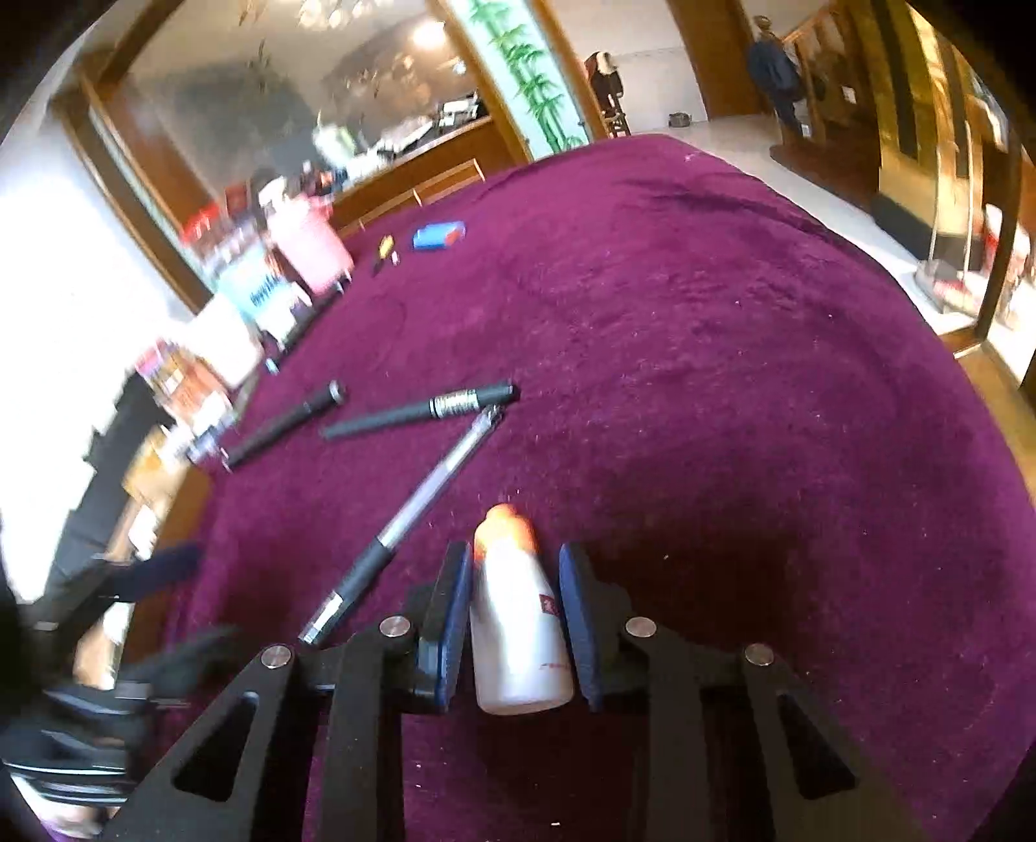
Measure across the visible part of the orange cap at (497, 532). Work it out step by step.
Real size ~ 1.9 cm
Opposite edges: (474, 536), (531, 527)
Size in pixels = sqrt((531 - 474)**2 + (536 - 527)**2) = 58 px
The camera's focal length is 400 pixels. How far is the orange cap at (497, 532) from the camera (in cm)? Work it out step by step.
Distance from the camera = focal length * real size / size in pixels = 400 * 1.9 / 58 = 13.1 cm
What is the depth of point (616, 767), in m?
0.087
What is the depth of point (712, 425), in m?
0.144
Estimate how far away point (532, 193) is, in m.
0.409
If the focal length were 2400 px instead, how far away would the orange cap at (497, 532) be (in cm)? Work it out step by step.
Distance from the camera = focal length * real size / size in pixels = 2400 * 1.9 / 58 = 78.6 cm
